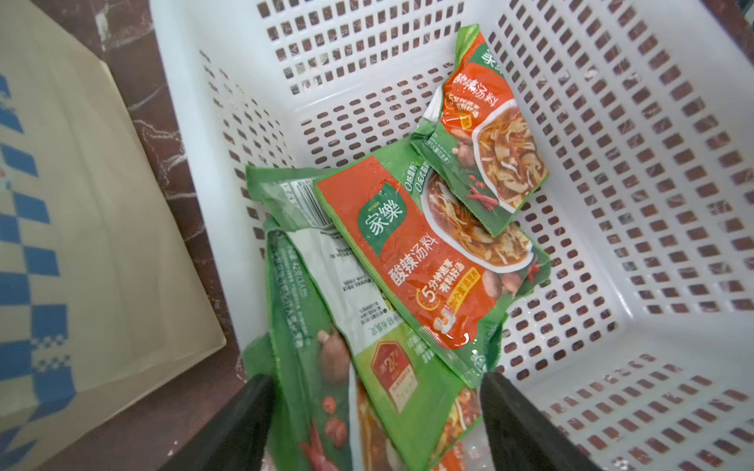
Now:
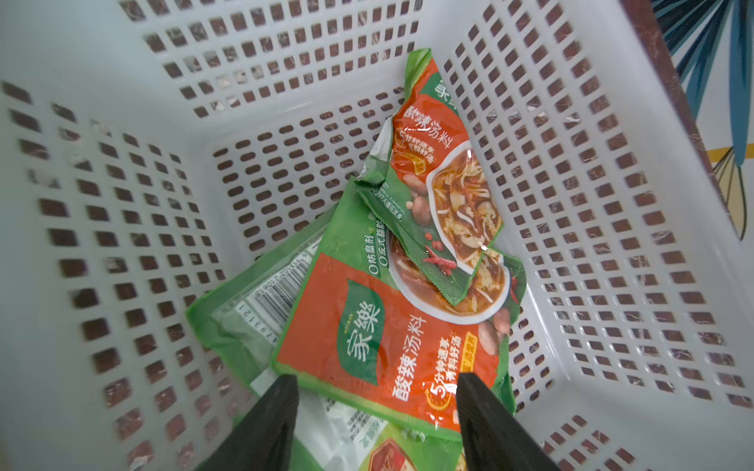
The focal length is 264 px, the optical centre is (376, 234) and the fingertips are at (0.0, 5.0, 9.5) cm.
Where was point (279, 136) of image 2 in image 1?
[349, 107]
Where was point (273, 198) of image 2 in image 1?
[345, 154]
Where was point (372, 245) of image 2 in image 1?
[413, 172]
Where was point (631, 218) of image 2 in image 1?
[705, 163]
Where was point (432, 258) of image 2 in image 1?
[474, 194]
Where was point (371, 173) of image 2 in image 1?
[423, 127]
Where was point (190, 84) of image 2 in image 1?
[290, 66]
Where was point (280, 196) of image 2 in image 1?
[350, 153]
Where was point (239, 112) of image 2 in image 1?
[321, 89]
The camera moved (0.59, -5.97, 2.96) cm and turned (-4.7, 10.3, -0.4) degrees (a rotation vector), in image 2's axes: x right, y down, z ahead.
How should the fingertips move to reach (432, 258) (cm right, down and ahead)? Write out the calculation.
Match in image 1: (474, 194)
Lens distortion: small
Corrected for the turn = (474, 194) rotated by (4.7, -10.3, 0.4) degrees = (424, 174)
Shift in y = 174 − 258 = -84 px
Pixels from centre = 174 − 234 = -60 px
Depth = (focal length × move down − pixels from centre × move ahead) ÷ shift = (264 × (-5.97) − (-60) × 2.96) ÷ (-84) = (-1576.08 − (-177.6)) ÷ (-84) = -1398.48 ÷ (-84) = 16.6 cm
Right of the camera = (x − centre x) × depth ÷ focal length = (432 − 376) × 16.6 ÷ 264 = 3.5 cm
Down from the camera = (y − centre y) × depth ÷ focal length = (258 − 234) × 16.6 ÷ 264 = 1.5 cm
From the fingertips = (right, down, depth) − fingertips = (3.5, 1.5, 16.6) − (0.0, 5.0, 9.5) = (3.5, -3.5, 7.1) cm
Between the fingers? no
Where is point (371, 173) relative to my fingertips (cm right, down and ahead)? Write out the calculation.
Match in image 1: (423, 127)
Lens distortion: small
Corrected for the turn = (423, 127) rotated by (4.7, -10.3, 0.4) degrees = (377, 103)
Shift in y = 103 − 173 = -70 px
Pixels from centre = 103 − 234 = -131 px
Depth = (focal length × move down − pixels from centre × move ahead) ÷ shift = (264 × (-5.97) − (-131) × 2.96) ÷ (-70) = (-1576.08 − (-387.76)) ÷ (-70) = -1188.32 ÷ (-70) = 17.0 cm
Right of the camera ≈ -0.3 cm
Down from the camera ≈ -3.7 cm
From the fingertips = (right, down, depth) − fingertips = (-0.3, -3.7, 17.0) − (0.0, 5.0, 9.5) = (-0.3, -8.7, 7.5) cm
Between the fingers? no
